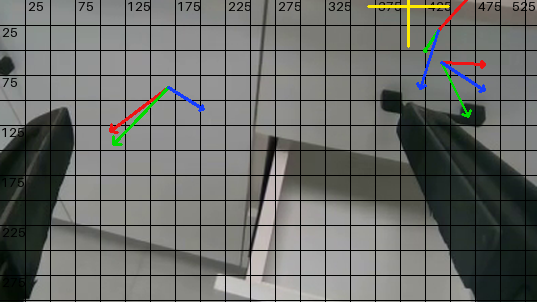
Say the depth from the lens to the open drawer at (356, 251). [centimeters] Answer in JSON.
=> {"answer_cm": 64.5}
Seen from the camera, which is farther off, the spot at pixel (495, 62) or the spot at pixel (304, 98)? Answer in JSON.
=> {"answer": "spot at pixel (304, 98)"}
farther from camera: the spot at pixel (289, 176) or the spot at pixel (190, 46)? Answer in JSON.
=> {"answer": "spot at pixel (289, 176)"}
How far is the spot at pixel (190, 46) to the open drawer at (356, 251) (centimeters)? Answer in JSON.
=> {"answer_cm": 37.9}
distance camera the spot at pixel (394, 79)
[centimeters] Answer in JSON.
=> {"answer_cm": 43.5}
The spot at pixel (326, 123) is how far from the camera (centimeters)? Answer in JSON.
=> {"answer_cm": 50.0}
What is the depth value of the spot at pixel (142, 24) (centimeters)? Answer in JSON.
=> {"answer_cm": 42.7}
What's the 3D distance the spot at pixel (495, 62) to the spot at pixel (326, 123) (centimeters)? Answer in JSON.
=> {"answer_cm": 16.8}
